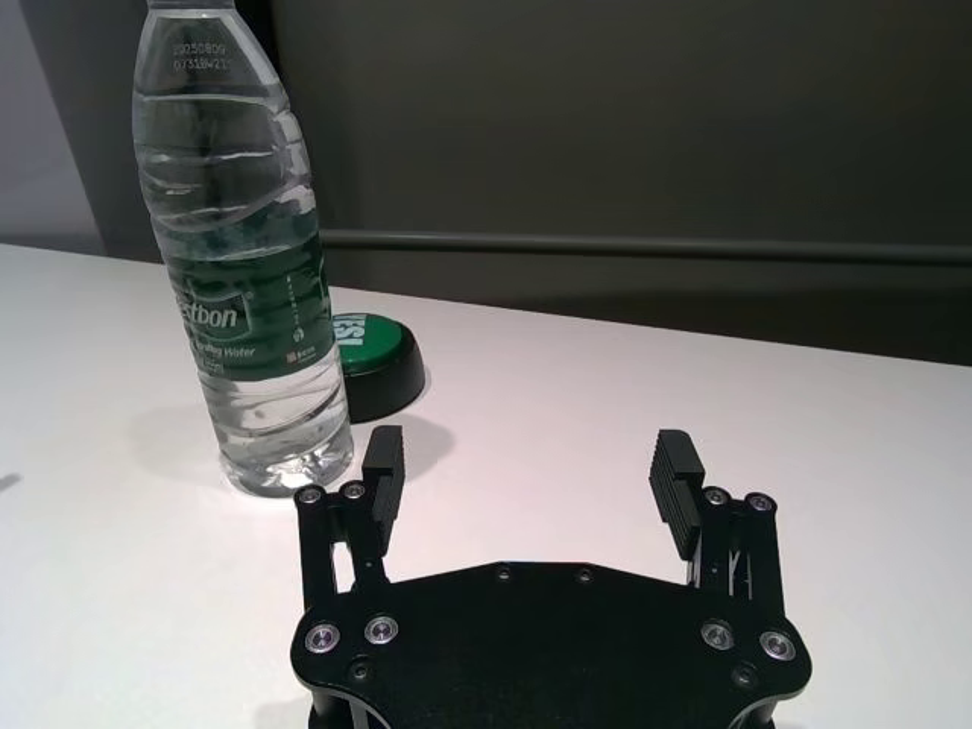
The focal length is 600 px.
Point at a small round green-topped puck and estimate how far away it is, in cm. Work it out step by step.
Pixel: (383, 365)
Edge pixels: (372, 314), (390, 413)
Apparent size = √((390 − 372)² + (413 − 314)²) = 101 px
Physical size ≈ 6.1 cm
Depth = focal length × physical size ÷ apparent size = 600 × 6.1 ÷ 101 = 36.2 cm
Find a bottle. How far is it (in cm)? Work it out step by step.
Pixel: (224, 167)
Edge pixels: (163, 257), (318, 230)
Apparent size = √((318 − 163)² + (257 − 230)²) = 157 px
Physical size ≈ 5.8 cm
Depth = focal length × physical size ÷ apparent size = 600 × 5.8 ÷ 157 = 22.2 cm
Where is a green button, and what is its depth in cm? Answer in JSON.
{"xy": [369, 337], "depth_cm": 34.0}
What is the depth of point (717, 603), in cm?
10.7
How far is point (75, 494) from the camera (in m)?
0.283
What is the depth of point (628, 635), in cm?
10.1
